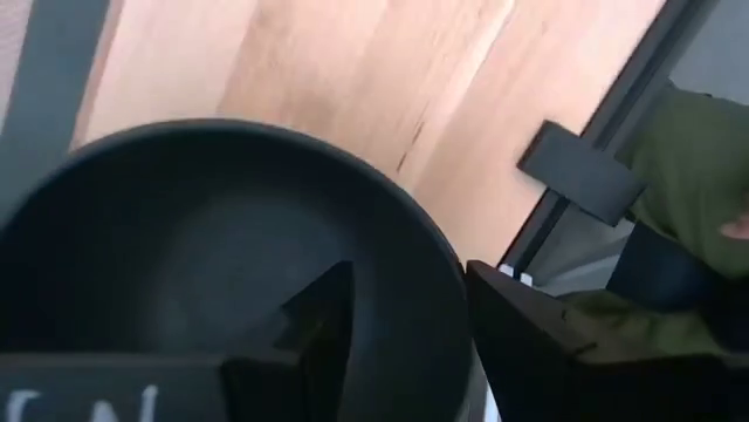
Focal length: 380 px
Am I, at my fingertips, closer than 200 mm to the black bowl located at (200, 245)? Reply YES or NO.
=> YES
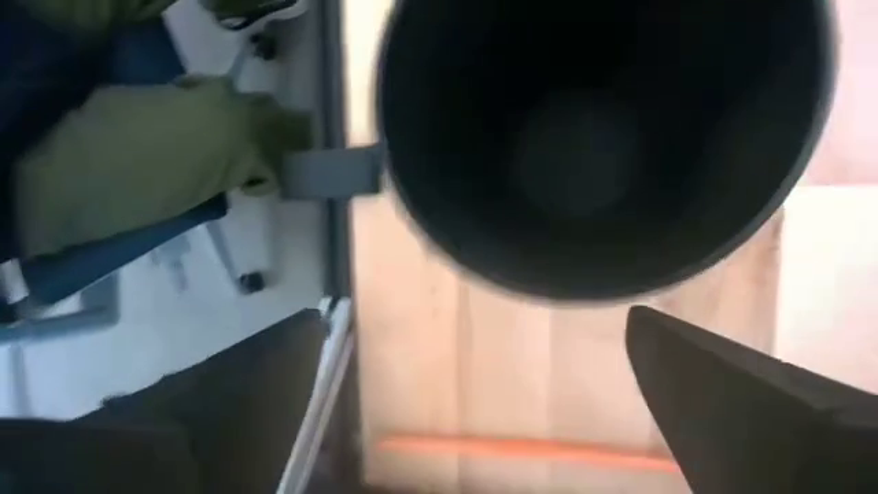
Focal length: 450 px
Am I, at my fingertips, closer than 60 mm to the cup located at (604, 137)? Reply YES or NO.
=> NO
